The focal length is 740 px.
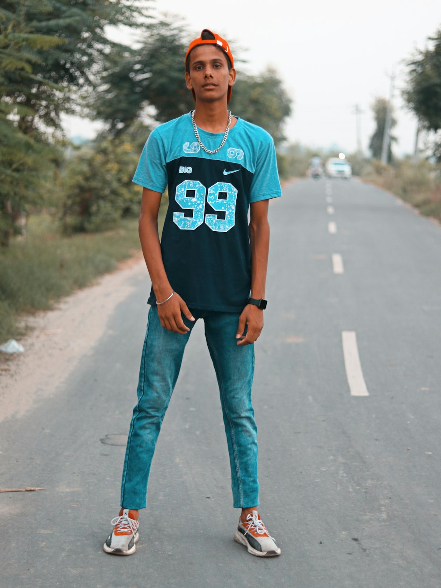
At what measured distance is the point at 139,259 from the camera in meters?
13.5

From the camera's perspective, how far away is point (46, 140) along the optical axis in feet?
30.3

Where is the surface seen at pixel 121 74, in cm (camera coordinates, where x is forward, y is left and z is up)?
(1980, 265, 587)

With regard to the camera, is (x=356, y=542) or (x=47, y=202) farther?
(x=47, y=202)

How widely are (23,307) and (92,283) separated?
7.45 ft

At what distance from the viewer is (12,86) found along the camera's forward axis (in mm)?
7117

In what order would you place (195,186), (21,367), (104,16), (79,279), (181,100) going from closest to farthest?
(195,186), (21,367), (104,16), (79,279), (181,100)

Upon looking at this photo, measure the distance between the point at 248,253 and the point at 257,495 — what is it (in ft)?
3.61

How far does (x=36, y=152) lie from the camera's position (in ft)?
23.6

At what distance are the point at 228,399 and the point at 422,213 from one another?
2134 centimetres

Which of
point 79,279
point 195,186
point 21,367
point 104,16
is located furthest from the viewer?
point 79,279

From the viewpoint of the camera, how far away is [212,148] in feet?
10.2

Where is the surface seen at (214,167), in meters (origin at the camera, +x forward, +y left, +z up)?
(3.10, 0.02, 0.53)

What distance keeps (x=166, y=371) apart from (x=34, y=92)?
18.3ft

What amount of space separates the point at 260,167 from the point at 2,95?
482 cm

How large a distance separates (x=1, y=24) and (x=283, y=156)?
47153mm

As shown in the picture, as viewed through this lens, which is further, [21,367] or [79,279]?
[79,279]

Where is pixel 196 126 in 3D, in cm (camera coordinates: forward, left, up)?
(316, 10, 71)

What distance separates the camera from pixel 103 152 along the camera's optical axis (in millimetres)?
17266

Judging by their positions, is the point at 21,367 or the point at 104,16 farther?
the point at 104,16

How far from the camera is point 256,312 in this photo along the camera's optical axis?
3160 millimetres

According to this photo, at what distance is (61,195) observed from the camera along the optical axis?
564 inches

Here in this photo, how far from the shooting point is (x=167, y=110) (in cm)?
2003
